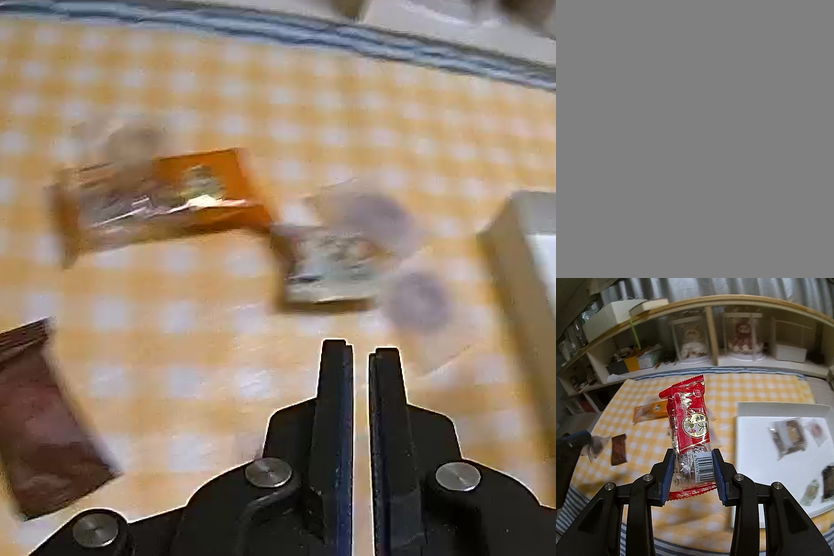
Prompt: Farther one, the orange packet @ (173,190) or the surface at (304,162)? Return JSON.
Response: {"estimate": "surface at (304,162)"}

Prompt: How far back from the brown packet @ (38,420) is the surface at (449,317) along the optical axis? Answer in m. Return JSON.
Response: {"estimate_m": 0.109}

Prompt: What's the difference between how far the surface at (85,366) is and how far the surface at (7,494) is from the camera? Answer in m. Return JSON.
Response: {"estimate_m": 0.050}

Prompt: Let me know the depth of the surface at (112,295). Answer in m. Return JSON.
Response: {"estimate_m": 0.319}

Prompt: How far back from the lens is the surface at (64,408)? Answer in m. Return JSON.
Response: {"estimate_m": 0.266}

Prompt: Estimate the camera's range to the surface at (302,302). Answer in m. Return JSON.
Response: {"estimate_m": 0.350}

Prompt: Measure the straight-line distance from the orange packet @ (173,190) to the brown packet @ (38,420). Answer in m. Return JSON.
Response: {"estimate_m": 0.155}

